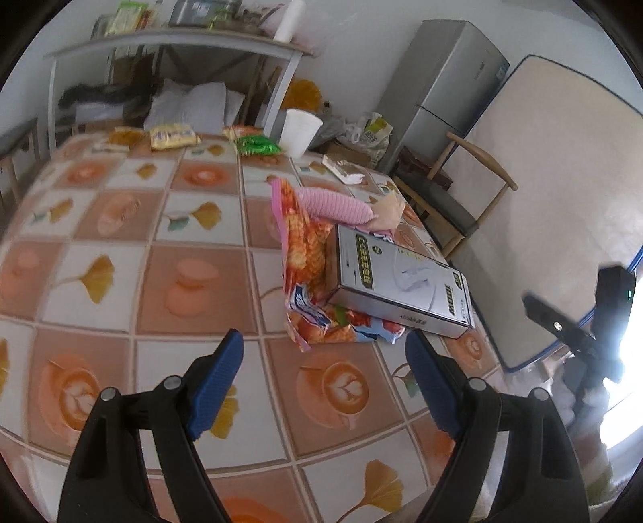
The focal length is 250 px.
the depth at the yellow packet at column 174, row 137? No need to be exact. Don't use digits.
thirty-one centimetres
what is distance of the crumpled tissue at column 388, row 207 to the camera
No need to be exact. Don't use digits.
thirty centimetres
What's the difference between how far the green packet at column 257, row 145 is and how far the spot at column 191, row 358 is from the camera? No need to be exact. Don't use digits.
twenty-one centimetres
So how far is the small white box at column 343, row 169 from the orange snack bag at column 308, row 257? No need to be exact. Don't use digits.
thirty centimetres
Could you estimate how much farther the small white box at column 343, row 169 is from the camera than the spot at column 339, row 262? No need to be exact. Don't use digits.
twenty-three centimetres
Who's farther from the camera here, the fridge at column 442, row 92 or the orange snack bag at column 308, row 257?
the fridge
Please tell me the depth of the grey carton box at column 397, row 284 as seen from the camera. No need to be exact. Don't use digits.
twenty-two centimetres
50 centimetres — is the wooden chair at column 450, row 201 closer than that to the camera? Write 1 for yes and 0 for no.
0
